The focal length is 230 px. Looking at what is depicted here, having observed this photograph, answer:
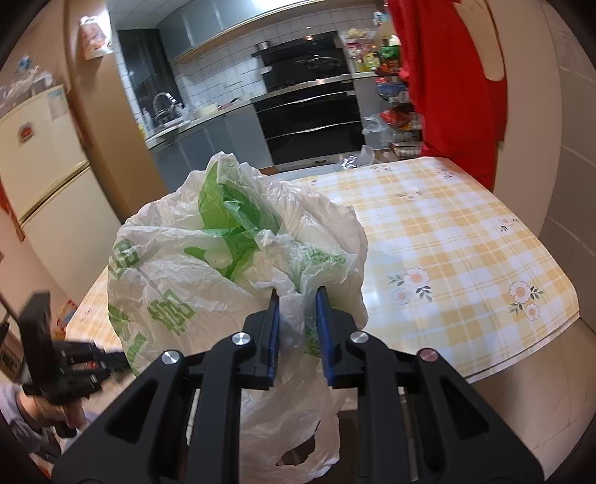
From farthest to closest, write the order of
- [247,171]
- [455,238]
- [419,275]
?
[455,238] → [419,275] → [247,171]

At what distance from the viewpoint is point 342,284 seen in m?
0.119

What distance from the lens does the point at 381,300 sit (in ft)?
0.930

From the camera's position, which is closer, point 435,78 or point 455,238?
point 455,238

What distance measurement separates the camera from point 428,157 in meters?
0.583

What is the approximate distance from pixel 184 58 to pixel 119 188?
2048 millimetres

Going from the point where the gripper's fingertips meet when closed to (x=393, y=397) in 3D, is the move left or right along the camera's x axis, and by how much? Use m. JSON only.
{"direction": "right", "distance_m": 0.025}

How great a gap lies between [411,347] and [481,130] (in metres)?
0.580

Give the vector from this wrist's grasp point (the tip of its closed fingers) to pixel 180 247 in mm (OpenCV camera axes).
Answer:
(-74, -31, 1)

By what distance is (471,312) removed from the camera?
21.9 centimetres

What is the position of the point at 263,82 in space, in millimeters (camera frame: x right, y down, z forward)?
(-365, -1665, 2016)

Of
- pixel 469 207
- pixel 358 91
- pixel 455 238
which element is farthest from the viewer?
pixel 358 91

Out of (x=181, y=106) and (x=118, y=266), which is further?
(x=181, y=106)

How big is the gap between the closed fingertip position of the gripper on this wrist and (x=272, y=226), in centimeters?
5.1

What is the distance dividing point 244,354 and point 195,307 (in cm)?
6.0

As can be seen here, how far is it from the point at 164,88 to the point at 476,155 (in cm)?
297.3

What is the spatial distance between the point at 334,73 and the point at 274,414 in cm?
226.3

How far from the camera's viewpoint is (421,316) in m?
0.243

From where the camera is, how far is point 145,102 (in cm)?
164.0

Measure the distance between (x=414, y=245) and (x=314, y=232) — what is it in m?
0.273

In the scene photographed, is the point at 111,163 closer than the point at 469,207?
No

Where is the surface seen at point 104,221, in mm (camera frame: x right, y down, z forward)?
(-937, -84, 816)

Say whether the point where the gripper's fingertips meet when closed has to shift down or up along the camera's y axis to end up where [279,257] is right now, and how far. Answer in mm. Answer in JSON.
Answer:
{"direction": "up", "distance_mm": 26}

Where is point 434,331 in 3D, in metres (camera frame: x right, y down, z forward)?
(0.163, 0.110, 0.222)

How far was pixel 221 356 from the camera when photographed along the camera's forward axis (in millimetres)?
66

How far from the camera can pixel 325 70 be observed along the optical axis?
162.3 cm

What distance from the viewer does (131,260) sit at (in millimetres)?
121
